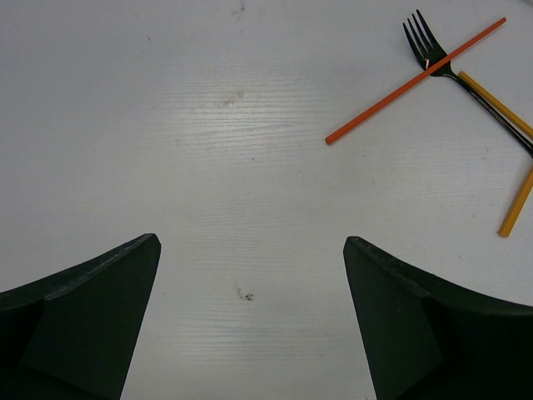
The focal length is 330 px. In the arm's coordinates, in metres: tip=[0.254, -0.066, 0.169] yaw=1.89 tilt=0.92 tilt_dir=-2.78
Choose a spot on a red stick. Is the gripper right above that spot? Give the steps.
Red stick: at (415, 82)
Where the gripper would land: (266, 229)
Gap right in the image ≈ 0.133 m
Gap up in the image ≈ 0.133 m
Image right, in the arm's axes = (cos(yaw), sin(yaw)) = (cos(1.89), sin(1.89)) = (-0.314, 0.949)
Image up, in the arm's axes = (-sin(yaw), cos(yaw)) = (-0.949, -0.314)
Move = gap right × image right + gap up × image up = 0.133 × (-0.314, 0.949) + 0.133 × (-0.949, -0.314) = (-0.168, 0.084) m
Target = tip + move = (0.254, -0.066) + (-0.168, 0.084) = (0.086, 0.018) m
Length of the move = √((-0.168)² + 0.084²) = 0.188 m
Lined up (within 0.02 m)? 0.188 ≥ 0.02, so no
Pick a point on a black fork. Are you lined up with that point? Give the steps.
Black fork: at (433, 58)
Where the gripper would land: (266, 229)
Gap right in the image ≈ 0.150 m
Gap up in the image ≈ 0.155 m
Image right, in the arm's axes = (cos(yaw), sin(yaw)) = (cos(1.89), sin(1.89)) = (-0.314, 0.949)
Image up, in the arm's axes = (-sin(yaw), cos(yaw)) = (-0.949, -0.314)
Move = gap right × image right + gap up × image up = 0.150 × (-0.314, 0.949) + 0.155 × (-0.949, -0.314) = (-0.194, 0.094) m
Target = tip + move = (0.254, -0.066) + (-0.194, 0.094) = (0.060, 0.028) m
Length of the move = √((-0.194)² + 0.094²) = 0.216 m
Lined up (within 0.02 m)? 0.216 ≥ 0.02, so no
